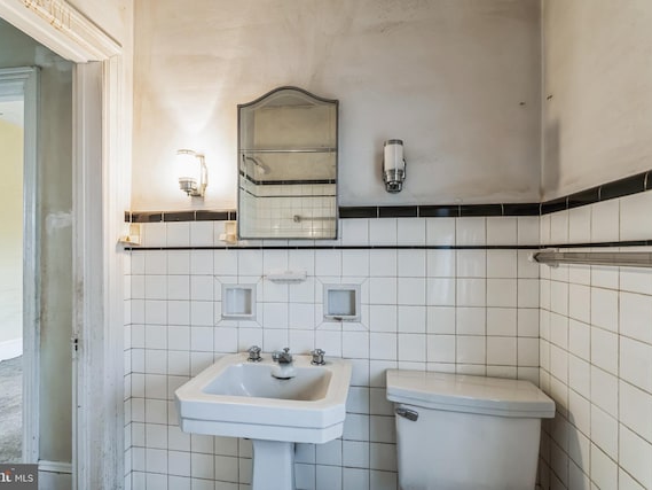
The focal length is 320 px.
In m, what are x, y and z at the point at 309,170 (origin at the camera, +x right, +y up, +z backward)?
(-0.07, 0.32, -1.37)

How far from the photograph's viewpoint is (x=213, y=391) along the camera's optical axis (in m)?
1.15

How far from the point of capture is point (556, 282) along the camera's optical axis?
1.16m

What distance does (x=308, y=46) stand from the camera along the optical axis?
139cm

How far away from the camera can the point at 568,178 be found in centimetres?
111

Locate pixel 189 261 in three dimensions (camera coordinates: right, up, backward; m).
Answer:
(-0.63, -0.07, -1.46)

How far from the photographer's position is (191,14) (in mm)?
1462

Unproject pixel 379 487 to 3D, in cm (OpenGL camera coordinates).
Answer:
(22, -101, -131)

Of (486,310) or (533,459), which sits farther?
(486,310)

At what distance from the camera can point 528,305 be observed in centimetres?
127

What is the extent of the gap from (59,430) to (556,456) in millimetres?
2137

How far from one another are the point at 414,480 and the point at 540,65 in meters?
1.65

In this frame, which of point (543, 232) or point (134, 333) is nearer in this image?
point (543, 232)

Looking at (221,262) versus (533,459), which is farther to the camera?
(221,262)

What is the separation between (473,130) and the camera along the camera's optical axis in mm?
1301

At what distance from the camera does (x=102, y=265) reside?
4.40 feet

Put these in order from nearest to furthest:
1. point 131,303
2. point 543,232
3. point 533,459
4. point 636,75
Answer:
point 636,75, point 533,459, point 543,232, point 131,303

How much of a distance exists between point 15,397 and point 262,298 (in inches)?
102

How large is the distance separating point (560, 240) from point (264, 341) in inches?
48.7

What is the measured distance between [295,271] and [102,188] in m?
0.90

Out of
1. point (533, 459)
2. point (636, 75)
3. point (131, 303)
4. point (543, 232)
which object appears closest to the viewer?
point (636, 75)

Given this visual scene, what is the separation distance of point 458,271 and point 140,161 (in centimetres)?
153

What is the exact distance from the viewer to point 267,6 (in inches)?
55.4
